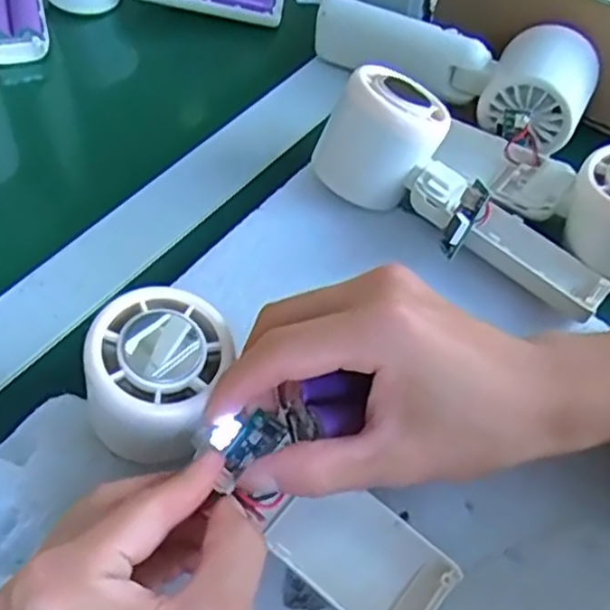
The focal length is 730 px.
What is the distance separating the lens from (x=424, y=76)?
448 millimetres

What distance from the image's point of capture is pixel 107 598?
19.6 centimetres

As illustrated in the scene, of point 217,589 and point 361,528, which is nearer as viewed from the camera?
point 217,589

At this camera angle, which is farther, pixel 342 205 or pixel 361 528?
pixel 342 205

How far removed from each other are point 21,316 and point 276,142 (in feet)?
0.579

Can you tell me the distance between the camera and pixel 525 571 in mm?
289

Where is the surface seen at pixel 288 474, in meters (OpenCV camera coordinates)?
(-0.006, 0.059, 0.248)

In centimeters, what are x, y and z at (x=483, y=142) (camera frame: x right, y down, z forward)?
(10.1, -9.2, 42.2)

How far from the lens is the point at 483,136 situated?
42.3 centimetres

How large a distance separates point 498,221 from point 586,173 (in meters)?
0.050

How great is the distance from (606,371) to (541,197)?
0.138m

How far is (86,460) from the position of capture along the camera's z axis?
29.5 cm

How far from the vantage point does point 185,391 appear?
268 millimetres

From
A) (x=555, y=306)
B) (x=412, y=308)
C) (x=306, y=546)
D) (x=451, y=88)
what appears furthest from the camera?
(x=451, y=88)

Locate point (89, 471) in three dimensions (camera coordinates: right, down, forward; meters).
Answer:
(-0.089, 0.069, 0.293)

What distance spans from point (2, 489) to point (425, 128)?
0.253 meters

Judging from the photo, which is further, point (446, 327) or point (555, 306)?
point (555, 306)

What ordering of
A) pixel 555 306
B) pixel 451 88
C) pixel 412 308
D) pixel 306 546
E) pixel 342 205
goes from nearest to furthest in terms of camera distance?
pixel 412 308 < pixel 306 546 < pixel 555 306 < pixel 342 205 < pixel 451 88

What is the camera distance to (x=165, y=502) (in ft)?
0.753

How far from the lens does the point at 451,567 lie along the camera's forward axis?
0.901ft

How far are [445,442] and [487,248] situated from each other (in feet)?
0.465

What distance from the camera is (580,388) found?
0.878ft

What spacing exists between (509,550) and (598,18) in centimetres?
30.3
